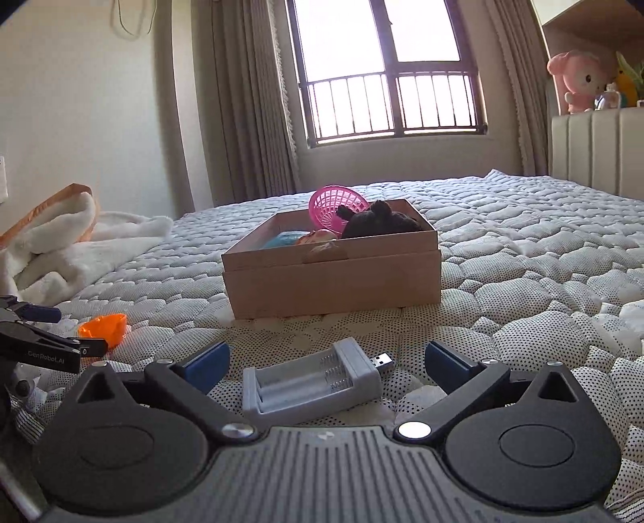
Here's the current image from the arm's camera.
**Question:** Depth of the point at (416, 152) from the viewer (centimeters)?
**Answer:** 197.0 cm

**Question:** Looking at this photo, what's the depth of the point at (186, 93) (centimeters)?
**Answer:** 142.4 cm

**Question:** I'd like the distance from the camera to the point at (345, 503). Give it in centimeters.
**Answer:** 3.8 cm

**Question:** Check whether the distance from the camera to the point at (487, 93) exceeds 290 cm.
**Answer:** no

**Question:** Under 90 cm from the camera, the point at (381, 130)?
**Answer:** no

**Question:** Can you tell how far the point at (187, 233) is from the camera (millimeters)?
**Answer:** 846 mm

